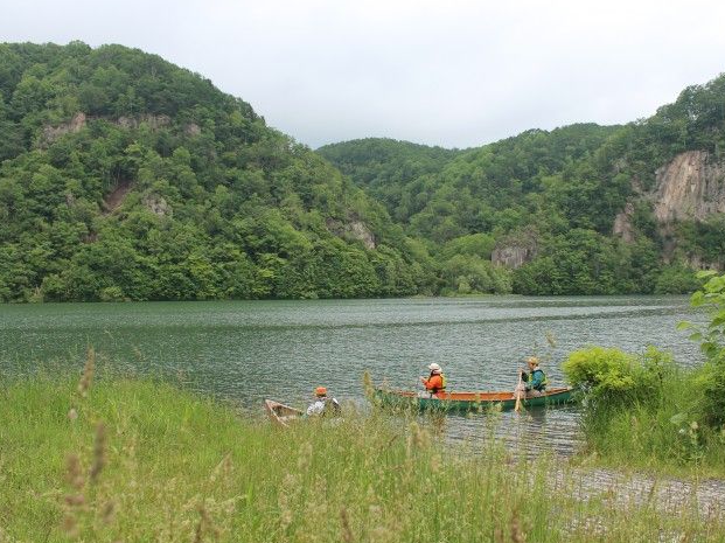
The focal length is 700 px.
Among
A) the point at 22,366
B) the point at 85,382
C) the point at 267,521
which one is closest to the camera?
the point at 85,382

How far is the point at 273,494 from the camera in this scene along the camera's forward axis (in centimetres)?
544

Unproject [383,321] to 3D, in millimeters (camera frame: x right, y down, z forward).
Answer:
(1947, 4591, 64058)

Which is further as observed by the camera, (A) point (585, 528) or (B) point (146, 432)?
(B) point (146, 432)

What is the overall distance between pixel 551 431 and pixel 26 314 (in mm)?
65500

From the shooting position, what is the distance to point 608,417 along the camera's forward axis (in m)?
11.2

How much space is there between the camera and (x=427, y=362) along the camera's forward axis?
110 feet

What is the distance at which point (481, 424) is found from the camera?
17.8 m

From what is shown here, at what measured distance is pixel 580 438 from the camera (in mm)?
12505

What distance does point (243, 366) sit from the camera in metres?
32.0

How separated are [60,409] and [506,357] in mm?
27510

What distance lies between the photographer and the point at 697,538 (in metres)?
3.73

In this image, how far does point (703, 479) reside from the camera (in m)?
6.82

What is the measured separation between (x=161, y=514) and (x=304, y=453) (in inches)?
40.8

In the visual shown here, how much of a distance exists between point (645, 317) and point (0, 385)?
6565 centimetres

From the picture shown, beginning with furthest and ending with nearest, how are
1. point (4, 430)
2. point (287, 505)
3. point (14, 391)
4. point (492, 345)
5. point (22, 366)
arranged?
point (492, 345) → point (22, 366) → point (14, 391) → point (4, 430) → point (287, 505)

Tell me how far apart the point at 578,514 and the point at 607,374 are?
732 cm

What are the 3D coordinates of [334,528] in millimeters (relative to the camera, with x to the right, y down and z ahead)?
(-143, 1325, 3614)

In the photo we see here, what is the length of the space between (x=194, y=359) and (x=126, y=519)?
1245 inches

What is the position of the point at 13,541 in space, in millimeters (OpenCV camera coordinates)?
(-1797, 1392, 3708)

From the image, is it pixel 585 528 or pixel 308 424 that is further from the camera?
pixel 308 424

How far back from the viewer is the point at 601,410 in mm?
11366

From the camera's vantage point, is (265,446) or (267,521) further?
(265,446)
